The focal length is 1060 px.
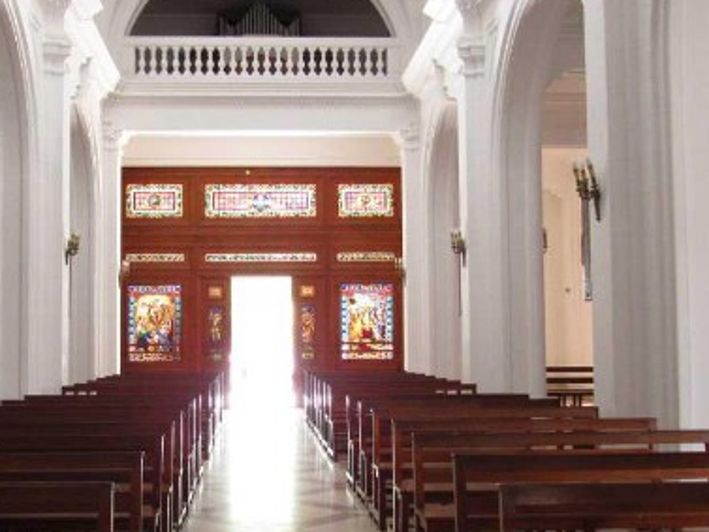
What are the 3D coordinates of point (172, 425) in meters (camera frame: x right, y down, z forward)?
(-1.01, 0.88, 5.80)

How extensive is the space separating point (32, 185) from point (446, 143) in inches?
274

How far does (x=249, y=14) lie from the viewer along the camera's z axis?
18.5 m

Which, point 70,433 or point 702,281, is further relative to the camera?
point 702,281

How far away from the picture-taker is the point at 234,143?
18017mm

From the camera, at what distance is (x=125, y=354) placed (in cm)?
1771

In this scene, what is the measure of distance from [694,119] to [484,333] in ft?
16.0

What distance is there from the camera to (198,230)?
17990mm

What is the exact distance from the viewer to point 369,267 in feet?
60.3

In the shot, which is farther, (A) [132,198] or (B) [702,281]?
(A) [132,198]

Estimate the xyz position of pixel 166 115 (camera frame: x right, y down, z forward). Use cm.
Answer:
(-283, -226, 1582)

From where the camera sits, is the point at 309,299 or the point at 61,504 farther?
the point at 309,299

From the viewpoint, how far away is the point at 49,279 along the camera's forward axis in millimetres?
10987

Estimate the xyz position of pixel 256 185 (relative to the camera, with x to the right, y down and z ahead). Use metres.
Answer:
(-1.70, -1.40, 18.26)

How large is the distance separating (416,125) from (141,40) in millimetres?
4367

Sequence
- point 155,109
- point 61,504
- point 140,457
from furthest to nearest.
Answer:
point 155,109
point 140,457
point 61,504

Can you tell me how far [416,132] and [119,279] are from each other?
5.23 metres

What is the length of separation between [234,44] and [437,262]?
457 centimetres

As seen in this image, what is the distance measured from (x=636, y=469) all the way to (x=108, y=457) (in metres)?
1.95

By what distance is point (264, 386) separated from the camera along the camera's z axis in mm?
24240

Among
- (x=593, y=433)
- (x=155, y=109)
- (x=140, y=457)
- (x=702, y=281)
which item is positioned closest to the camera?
(x=140, y=457)

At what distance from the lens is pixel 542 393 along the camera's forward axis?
34.1ft

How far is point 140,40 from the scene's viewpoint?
1593 cm
